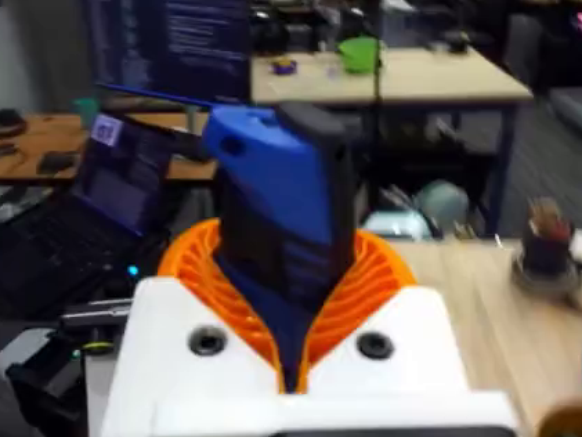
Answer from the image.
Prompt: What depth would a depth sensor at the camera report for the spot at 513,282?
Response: 0.86 m.

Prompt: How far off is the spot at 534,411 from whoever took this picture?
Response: 0.64 m.

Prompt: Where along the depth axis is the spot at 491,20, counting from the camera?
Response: 6.00 m.

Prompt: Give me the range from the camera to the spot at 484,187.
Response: 2.34 m.

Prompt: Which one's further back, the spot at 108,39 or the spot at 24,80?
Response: The spot at 24,80.

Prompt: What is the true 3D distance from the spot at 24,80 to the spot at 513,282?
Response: 3.64 m.

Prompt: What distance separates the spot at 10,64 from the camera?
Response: 3.37 m.

